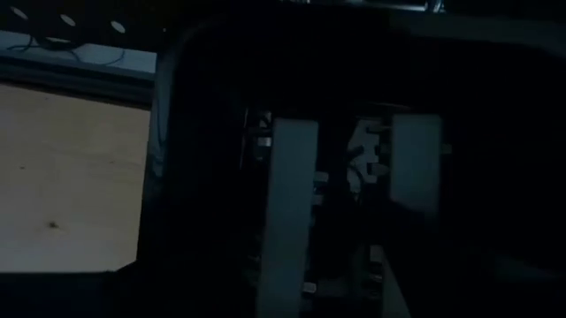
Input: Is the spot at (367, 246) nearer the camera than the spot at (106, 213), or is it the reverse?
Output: the spot at (367, 246)
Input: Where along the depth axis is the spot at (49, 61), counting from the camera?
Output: 19.9 centimetres
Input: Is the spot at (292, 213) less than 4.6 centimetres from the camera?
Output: no
